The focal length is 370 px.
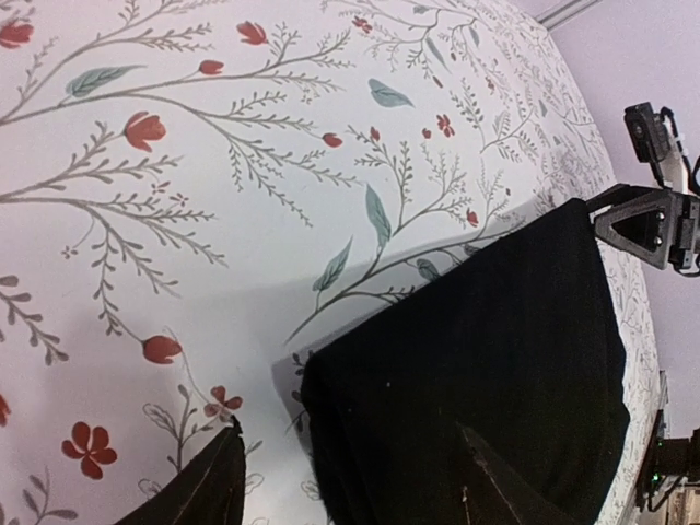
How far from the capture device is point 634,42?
0.446 m

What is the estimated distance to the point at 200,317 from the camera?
0.112 meters

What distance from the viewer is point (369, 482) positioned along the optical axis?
0.387 ft

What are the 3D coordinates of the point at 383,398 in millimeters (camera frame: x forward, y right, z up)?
(123, 13, -49)

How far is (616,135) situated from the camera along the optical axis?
1.717 feet

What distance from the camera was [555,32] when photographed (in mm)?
554

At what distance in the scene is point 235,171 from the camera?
0.427 ft

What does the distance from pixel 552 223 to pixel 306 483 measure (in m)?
0.232

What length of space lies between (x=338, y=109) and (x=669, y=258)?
0.971 feet

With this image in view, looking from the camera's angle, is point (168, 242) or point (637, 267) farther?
point (637, 267)

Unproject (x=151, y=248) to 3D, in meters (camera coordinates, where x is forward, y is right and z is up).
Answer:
(0.107, -0.062, 0.003)

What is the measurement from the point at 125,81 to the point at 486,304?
18.1cm

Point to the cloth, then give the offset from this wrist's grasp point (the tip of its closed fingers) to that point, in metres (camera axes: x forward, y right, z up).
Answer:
[481,350], offset (0.064, 0.061, 0.010)

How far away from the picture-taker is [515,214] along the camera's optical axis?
0.242 m

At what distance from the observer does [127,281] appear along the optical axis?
0.100 meters

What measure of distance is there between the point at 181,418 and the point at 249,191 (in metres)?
0.082

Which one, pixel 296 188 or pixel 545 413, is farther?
pixel 545 413

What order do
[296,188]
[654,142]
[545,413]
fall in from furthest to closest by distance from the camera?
[654,142] > [545,413] > [296,188]
